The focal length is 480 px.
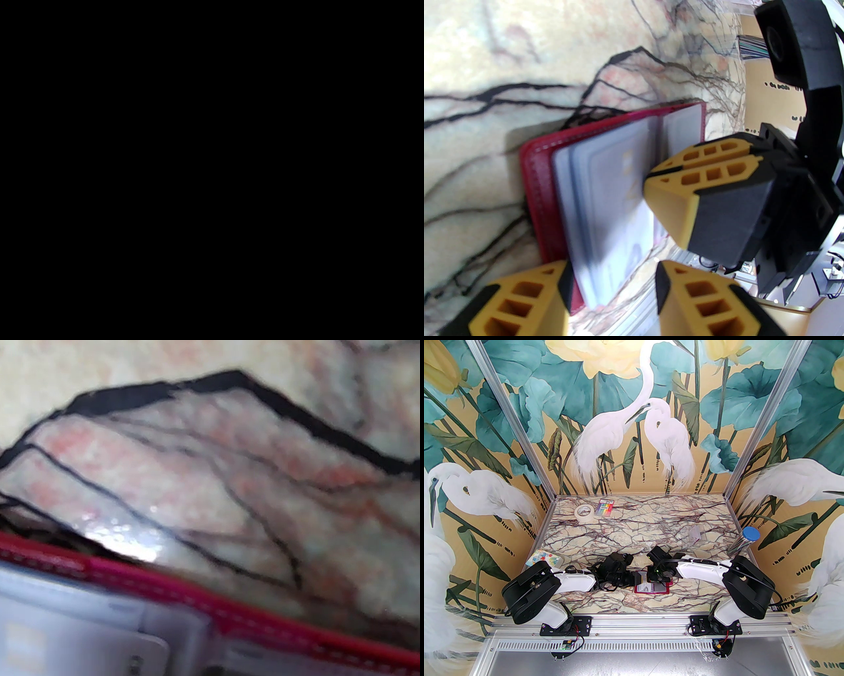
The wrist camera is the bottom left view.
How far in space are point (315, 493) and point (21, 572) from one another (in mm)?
52

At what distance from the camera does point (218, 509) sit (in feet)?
0.26

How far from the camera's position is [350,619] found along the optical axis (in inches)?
3.14

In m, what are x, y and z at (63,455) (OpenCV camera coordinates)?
(-0.026, -0.009, 0.081)

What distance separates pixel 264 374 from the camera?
0.231 feet

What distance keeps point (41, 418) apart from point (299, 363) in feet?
0.15

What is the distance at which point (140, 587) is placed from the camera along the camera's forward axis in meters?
0.08

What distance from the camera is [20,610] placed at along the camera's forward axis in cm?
8.1

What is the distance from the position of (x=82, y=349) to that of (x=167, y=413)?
0.02 metres

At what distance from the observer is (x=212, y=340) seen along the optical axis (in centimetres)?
7.0

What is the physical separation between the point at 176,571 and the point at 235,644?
1.7cm

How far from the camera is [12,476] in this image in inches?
3.34

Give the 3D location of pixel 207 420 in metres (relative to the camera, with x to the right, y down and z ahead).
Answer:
(0.000, -0.013, 0.074)

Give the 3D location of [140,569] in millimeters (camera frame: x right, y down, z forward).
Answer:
(-12, 11, 83)

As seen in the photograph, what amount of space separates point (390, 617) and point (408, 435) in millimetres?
31

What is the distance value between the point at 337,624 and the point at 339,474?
2.7 centimetres

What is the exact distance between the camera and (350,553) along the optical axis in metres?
0.08

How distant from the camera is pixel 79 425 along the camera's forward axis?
3.10 inches
